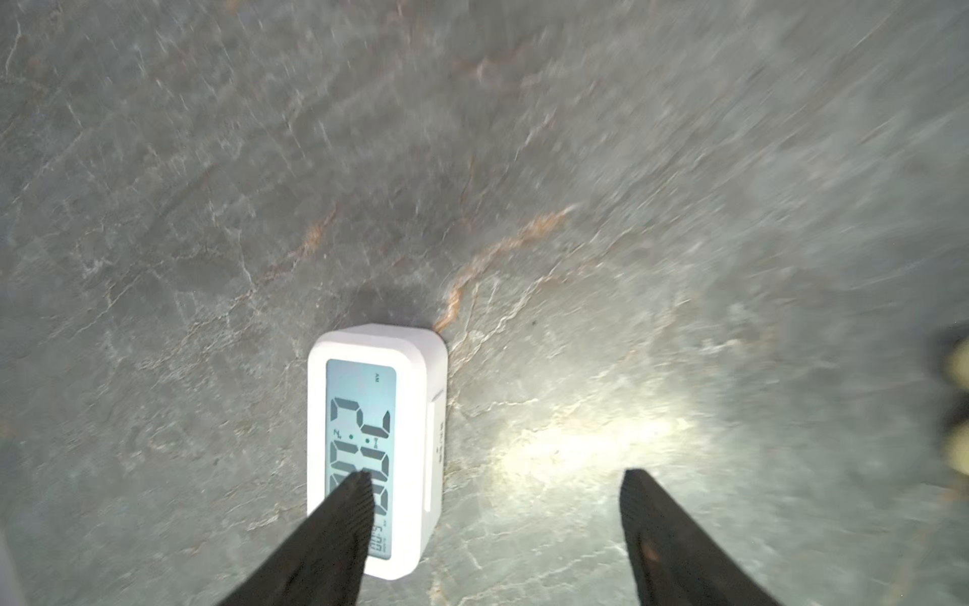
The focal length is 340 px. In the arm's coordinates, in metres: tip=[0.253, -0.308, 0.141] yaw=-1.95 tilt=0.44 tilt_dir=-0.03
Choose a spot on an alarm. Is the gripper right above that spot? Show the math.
Alarm: pixel (378, 367)
Where the gripper would land: (519, 367)
Error right in the image ≈ -0.063 m
Error up in the image ≈ 0.016 m
Image right, in the arm's axes = (cos(yaw), sin(yaw)) = (cos(-1.95), sin(-1.95)) = (-0.370, -0.929)
Image up, in the arm's axes = (-sin(yaw), cos(yaw)) = (0.929, -0.370)
Move = error right × image right + error up × image up = -0.063 × (-0.370, -0.929) + 0.016 × (0.929, -0.370) = (0.038, 0.053) m
New position = tip + move = (0.253, -0.308) + (0.038, 0.053) = (0.291, -0.255) m
Distance to move = √(0.038² + 0.053²) = 0.065 m
Lined up (within 0.02 m)? 0.065 ≥ 0.02, so no
